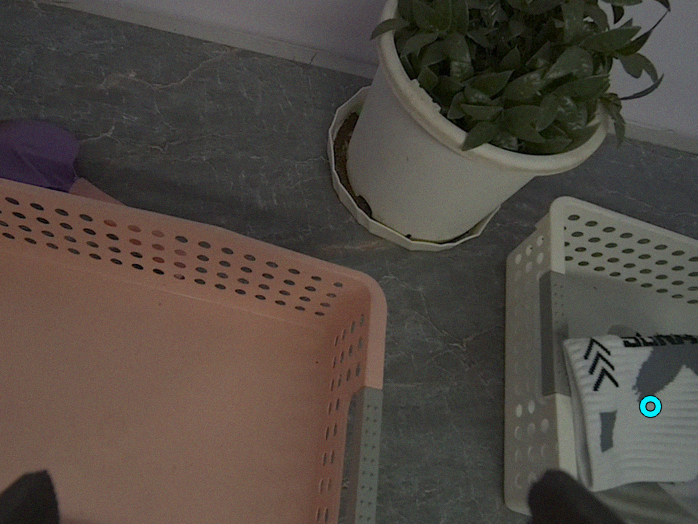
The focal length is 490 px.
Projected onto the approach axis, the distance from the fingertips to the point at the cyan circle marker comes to 0.18 metres.
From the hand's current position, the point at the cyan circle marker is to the right.
